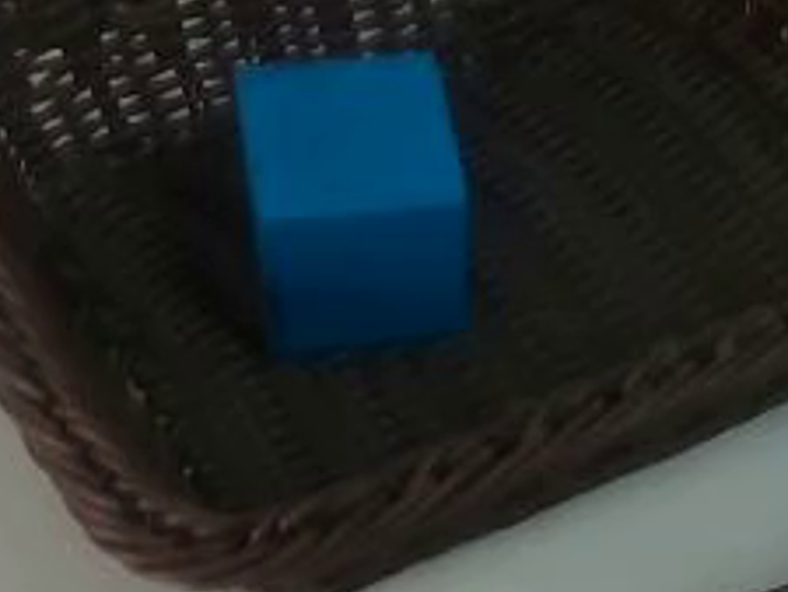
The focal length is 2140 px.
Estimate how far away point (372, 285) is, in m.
0.515
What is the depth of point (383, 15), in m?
0.583
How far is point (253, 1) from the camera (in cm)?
56.0
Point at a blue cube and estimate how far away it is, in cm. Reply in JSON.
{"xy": [355, 197], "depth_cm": 49.5}
